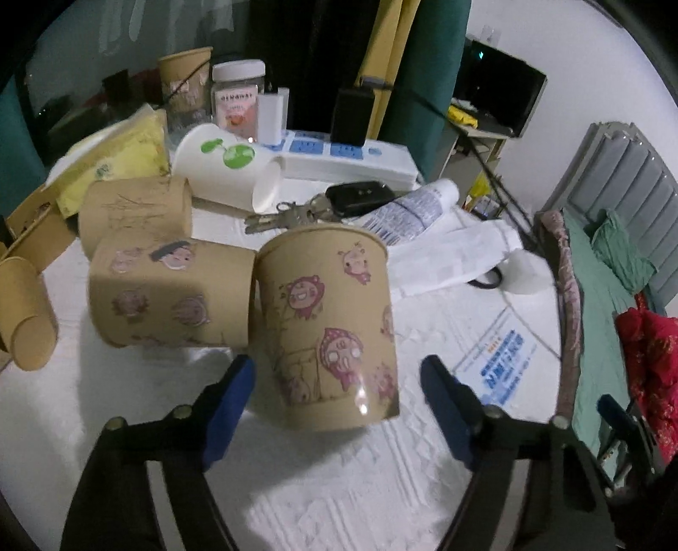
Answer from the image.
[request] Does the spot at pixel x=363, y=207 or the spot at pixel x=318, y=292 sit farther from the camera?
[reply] the spot at pixel x=363, y=207
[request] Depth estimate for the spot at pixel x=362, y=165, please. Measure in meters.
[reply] 0.244 metres
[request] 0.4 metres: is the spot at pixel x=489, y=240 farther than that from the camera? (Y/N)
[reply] N
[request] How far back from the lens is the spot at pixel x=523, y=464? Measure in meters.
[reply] 0.123 metres
